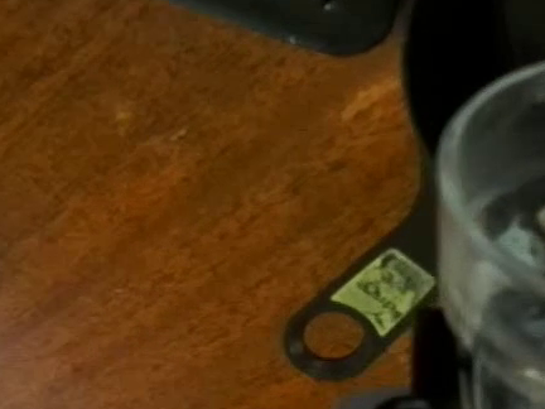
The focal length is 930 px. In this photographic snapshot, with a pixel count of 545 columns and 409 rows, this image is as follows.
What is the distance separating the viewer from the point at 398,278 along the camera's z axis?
0.702ft

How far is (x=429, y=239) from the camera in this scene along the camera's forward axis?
203 millimetres

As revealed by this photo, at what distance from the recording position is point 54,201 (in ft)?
0.983

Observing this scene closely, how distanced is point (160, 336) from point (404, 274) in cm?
12.8

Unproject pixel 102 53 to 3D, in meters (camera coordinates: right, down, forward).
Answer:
(-0.044, -0.040, 0.260)

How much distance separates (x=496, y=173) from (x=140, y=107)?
14.1 centimetres

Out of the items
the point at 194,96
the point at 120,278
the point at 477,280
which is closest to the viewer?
the point at 477,280

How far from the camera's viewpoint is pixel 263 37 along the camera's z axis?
237mm

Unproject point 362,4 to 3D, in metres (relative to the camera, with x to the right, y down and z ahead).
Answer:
(0.020, -0.044, 0.207)

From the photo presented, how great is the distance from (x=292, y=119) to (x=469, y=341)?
12.0 cm

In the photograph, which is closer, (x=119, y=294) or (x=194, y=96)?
(x=194, y=96)

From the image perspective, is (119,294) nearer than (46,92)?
No

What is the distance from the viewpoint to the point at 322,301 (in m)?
0.230

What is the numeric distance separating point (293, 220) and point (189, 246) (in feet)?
0.127

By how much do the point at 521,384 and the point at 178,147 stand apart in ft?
0.508

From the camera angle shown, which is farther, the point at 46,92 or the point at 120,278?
the point at 120,278

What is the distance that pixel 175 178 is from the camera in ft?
0.902

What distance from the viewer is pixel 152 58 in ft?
0.834

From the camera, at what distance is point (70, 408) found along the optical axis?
0.362 m

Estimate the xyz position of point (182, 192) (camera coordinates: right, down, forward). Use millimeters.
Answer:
(-26, -3, 277)

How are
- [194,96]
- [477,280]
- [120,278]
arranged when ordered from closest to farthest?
[477,280] → [194,96] → [120,278]

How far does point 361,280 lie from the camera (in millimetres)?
219

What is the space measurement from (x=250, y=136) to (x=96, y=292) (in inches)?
3.66
